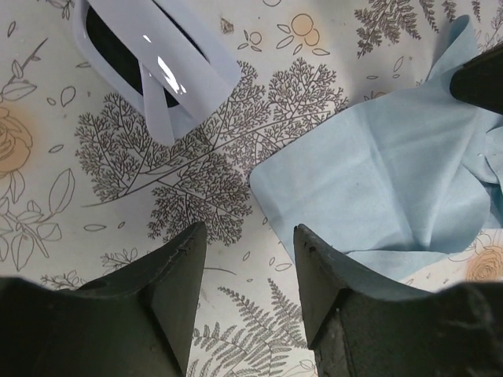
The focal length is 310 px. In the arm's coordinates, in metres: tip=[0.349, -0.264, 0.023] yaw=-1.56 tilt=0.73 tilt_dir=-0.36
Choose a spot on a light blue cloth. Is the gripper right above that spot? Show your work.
Light blue cloth: pixel (391, 180)
Going straight down, the gripper lands at: (242, 224)
Offset right in the picture ≈ 0.093 m
Offset up in the picture ≈ 0.020 m
Picture right, in the arm's axes = (cos(yaw), sin(yaw)) = (cos(-1.56), sin(-1.56)) = (0.011, -1.000)
Picture up, in the arm's axes = (-sin(yaw), cos(yaw)) = (1.000, 0.011)
Move = offset right × picture right + offset up × picture up = 0.093 × (0.011, -1.000) + 0.020 × (1.000, 0.011) = (0.021, -0.093) m
Goal = tip + move = (0.349, -0.264) + (0.021, -0.093) = (0.370, -0.357) m
Distance to move = √(0.021² + (-0.093)²) = 0.095 m
Lined up (within 0.02 m)? 0.095 ≥ 0.02, so no
